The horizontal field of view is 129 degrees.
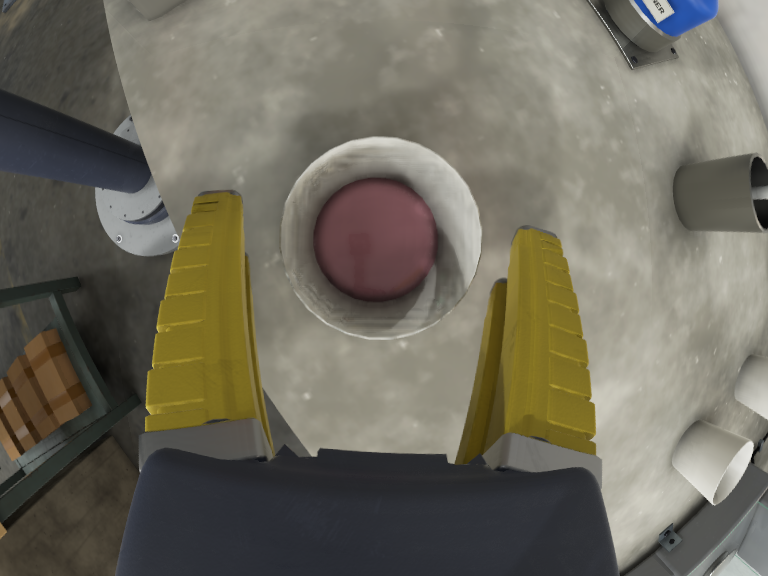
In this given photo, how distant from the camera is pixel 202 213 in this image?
10.8 centimetres

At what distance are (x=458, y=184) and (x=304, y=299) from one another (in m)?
0.076

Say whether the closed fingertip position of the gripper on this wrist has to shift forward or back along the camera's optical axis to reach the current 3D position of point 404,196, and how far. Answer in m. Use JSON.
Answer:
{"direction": "forward", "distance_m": 0.032}

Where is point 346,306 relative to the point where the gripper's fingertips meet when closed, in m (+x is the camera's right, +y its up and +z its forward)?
(-0.015, -0.026, 0.016)

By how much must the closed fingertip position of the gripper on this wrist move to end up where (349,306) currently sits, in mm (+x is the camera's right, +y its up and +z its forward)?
(-14, -26, 19)

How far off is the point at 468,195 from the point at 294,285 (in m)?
0.077

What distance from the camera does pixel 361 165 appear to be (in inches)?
5.98

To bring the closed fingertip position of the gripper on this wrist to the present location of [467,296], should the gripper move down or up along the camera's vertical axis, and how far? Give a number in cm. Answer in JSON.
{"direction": "down", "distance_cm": 2.3}

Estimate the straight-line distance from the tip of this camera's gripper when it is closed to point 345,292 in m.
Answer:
0.045

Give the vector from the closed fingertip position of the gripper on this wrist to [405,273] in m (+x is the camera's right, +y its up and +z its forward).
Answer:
(0.014, -0.010, 0.037)

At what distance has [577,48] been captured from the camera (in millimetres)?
198

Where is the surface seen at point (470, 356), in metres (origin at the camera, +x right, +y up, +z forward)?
(0.058, -0.046, 0.222)

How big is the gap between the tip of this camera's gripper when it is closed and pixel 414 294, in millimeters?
41

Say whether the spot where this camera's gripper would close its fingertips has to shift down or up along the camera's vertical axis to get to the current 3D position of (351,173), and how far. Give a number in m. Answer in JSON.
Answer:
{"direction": "up", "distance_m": 0.039}

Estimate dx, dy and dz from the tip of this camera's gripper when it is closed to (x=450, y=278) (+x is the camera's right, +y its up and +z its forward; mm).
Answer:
(33, -13, 6)

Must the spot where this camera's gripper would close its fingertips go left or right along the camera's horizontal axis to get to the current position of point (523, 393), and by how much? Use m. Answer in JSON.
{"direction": "right", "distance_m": 0.035}

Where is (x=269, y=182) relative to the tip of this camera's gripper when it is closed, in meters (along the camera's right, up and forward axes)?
(-0.069, 0.049, 0.053)

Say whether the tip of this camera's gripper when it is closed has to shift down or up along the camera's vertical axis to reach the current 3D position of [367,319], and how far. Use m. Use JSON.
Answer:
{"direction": "down", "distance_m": 0.032}

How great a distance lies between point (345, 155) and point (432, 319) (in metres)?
0.076

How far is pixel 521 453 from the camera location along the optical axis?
0.057 m
